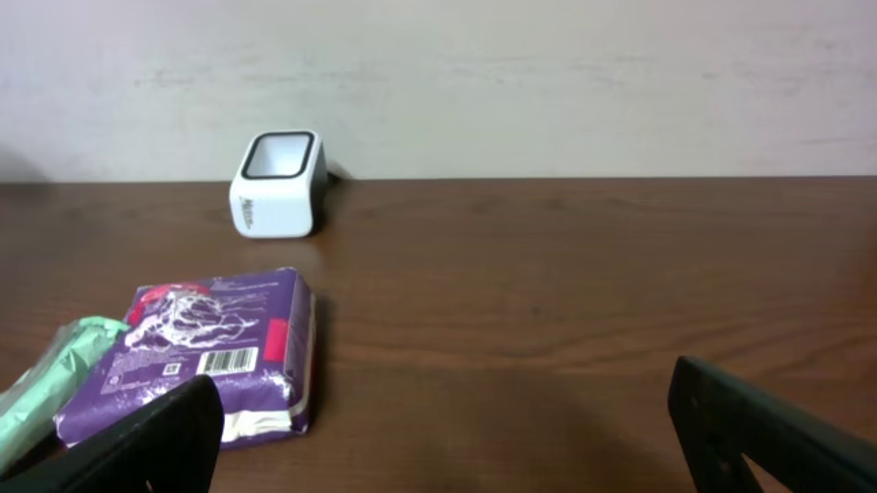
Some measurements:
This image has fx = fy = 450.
**Question:** What distance separates the teal packet near column 41, row 392 from the camera (cm)? Number only.
**Answer:** 27.6

**Question:** What's the along-axis gap between the gripper tips and the purple pack near column 224, row 327 (cm)? Number only.
**Answer:** 16.1

**Question:** Please report the left/right offset of the purple pack near column 224, row 327 from the gripper. (in cm)
**Answer:** left by 13.5

**Question:** How far apart sideways are the gripper tips and the teal packet near column 41, row 392, and in what direction (cm)?
**Answer:** left by 24.7

